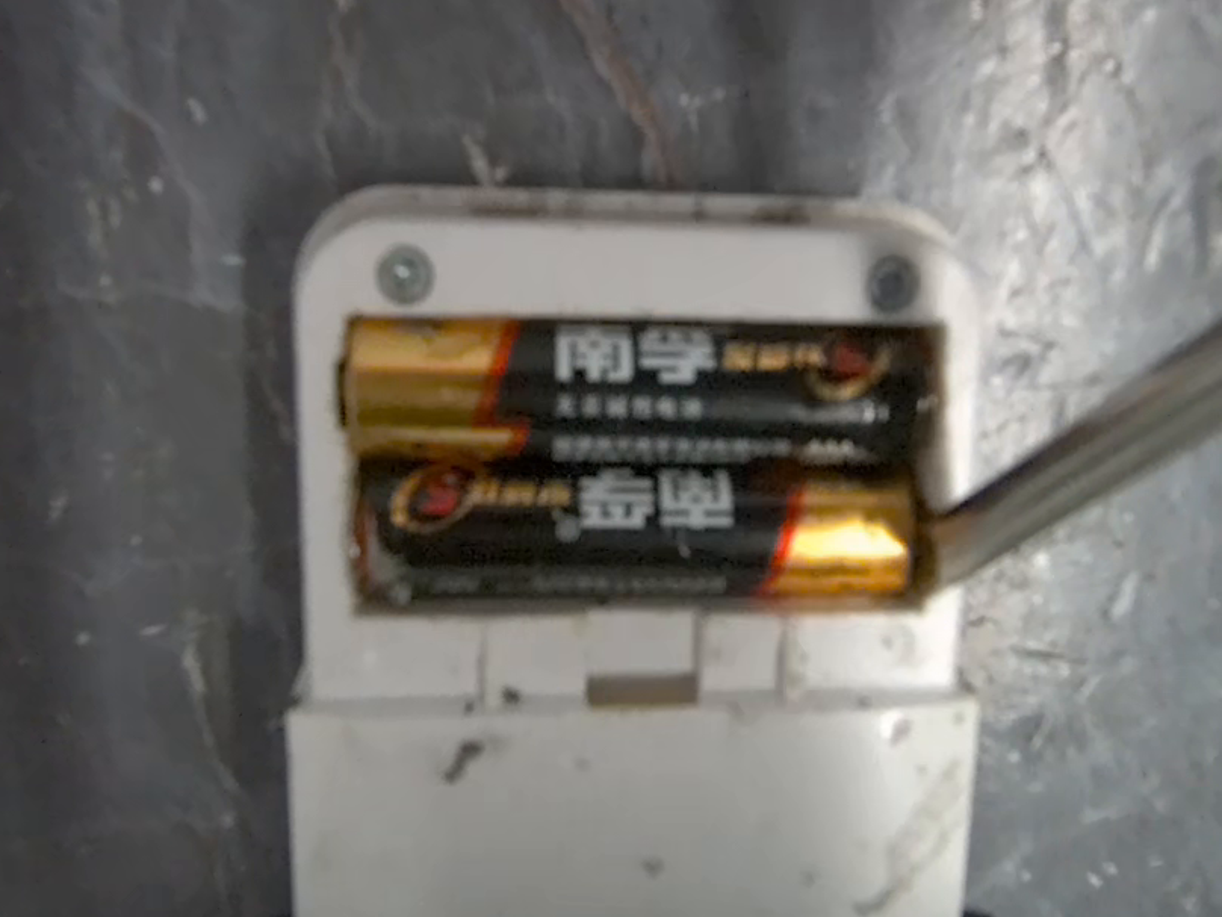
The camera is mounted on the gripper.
Taking its longest dimension, the battery seen at (599, 394) measures about 4 cm.
Seen from the camera, the battery seen at (599, 394) lies at a depth of 7 cm.
